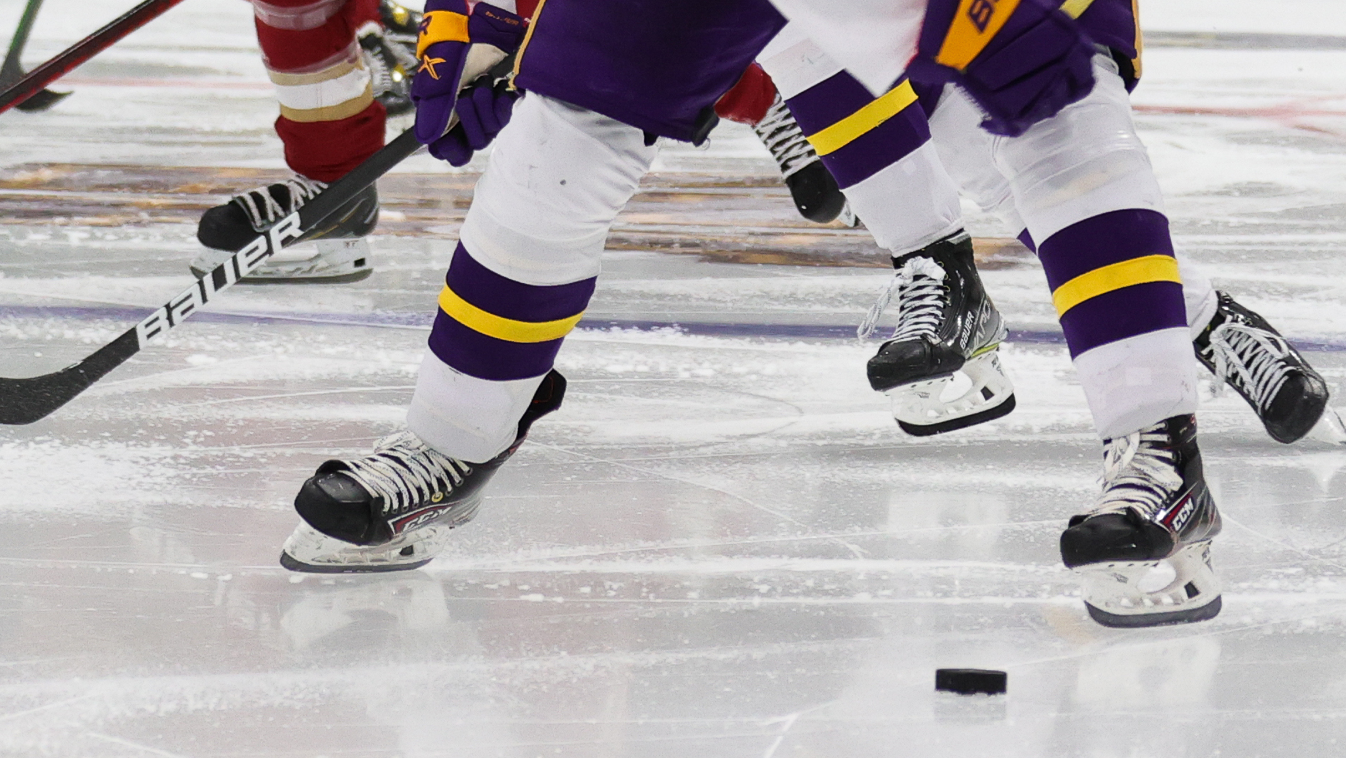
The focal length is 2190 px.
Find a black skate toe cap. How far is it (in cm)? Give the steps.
Position in the image: (1113, 540)
Opposite edges: (1061, 541), (1171, 537)
Apparent size = sqrt((1171 - 1061)^2 + (541 - 537)^2) = 110 px
Actual size ≈ 12.3 cm
Depth = focal length * actual size / apparent size = 2190 * 12.3 / 110 = 244.9 cm
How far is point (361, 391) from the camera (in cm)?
339.0
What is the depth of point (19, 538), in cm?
277.3
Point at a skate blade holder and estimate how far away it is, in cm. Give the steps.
Position in the image: (374, 557)
Opposite edges: (280, 563), (474, 517)
Apparent size = sqrt((474 - 280)^2 + (563 - 517)^2) = 199 px
Actual size ≈ 24.4 cm
Depth = focal length * actual size / apparent size = 2190 * 24.4 / 199 = 268.5 cm
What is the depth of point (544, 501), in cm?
292.8
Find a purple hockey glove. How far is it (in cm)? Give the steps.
Position in the image: (475, 120)
Opposite edges: (444, 159), (507, 83)
Apparent size = sqrt((507 - 444)^2 + (159 - 83)^2) = 99 px
Actual size ≈ 12.2 cm
Depth = focal length * actual size / apparent size = 2190 * 12.2 / 99 = 269.9 cm
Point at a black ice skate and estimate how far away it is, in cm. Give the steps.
Position in the image: (396, 502)
Opposite edges: (280, 562), (560, 405)
Apparent size = sqrt((560 - 280)^2 + (562 - 405)^2) = 321 px
Actual size ≈ 38.8 cm
Depth = focal length * actual size / apparent size = 2190 * 38.8 / 321 = 264.7 cm
